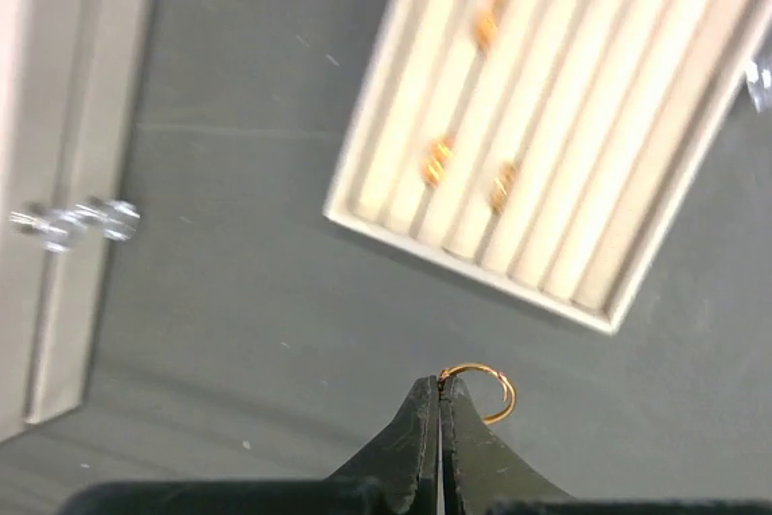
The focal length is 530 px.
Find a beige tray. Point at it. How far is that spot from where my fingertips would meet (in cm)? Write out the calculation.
Where the fingertips would meet: pixel (441, 392), depth ≈ 14.9 cm
Beige tray: pixel (526, 147), depth ≈ 22.2 cm
Forward = object depth − fingertip depth = 22.2 − 14.9 = 7.3 cm
Right of the fingertips ≈ 3.6 cm
Down from the fingertips ≈ -9.4 cm
Distance = √(forward² + right² + down²) = √(7.3² + 3.6² + (-9.4)²) = 12.4 cm
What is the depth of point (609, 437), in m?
0.257
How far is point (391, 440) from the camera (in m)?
0.098
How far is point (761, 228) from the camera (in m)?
0.227
